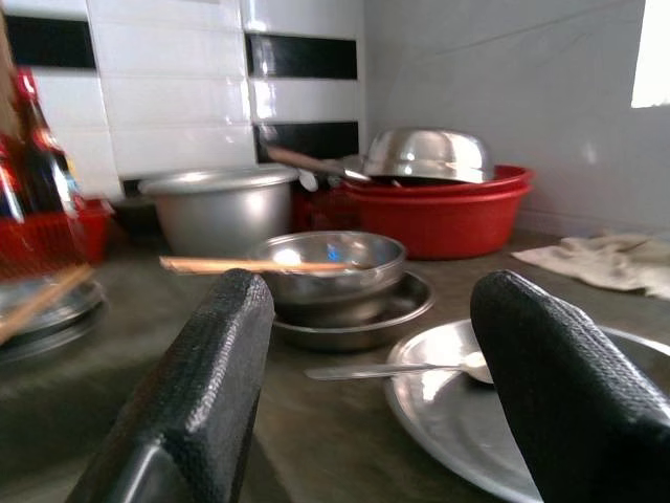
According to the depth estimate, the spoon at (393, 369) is 0.273 metres from the camera.
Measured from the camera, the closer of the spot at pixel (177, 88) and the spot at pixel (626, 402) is the spot at pixel (626, 402).
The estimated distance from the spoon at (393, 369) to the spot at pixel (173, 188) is 0.421 metres.
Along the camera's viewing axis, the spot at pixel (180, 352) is 0.065 metres out.
